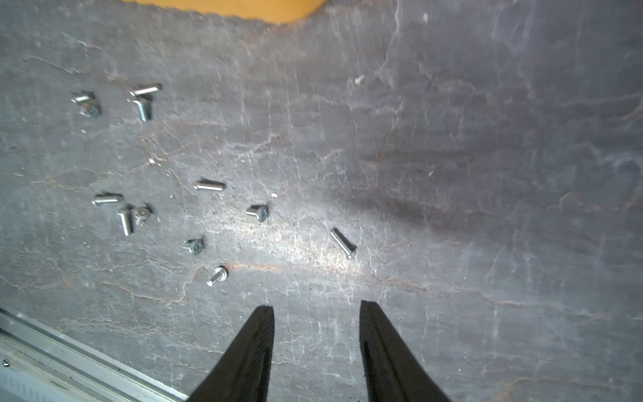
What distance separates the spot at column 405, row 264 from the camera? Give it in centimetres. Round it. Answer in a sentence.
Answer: The camera sees the spot at column 405, row 264 at a depth of 16 centimetres.
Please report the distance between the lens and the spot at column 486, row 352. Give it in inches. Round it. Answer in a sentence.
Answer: The camera is separated from the spot at column 486, row 352 by 6 inches.
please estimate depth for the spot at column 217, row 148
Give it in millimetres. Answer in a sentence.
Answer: The range from the camera to the spot at column 217, row 148 is 175 millimetres.
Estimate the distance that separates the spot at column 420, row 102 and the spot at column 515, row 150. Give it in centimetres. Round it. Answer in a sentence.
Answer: The estimated distance from the spot at column 515, row 150 to the spot at column 420, row 102 is 6 centimetres.
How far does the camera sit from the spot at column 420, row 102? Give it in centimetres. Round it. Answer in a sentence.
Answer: The distance from the camera to the spot at column 420, row 102 is 14 centimetres.
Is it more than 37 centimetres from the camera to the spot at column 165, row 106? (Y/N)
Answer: N
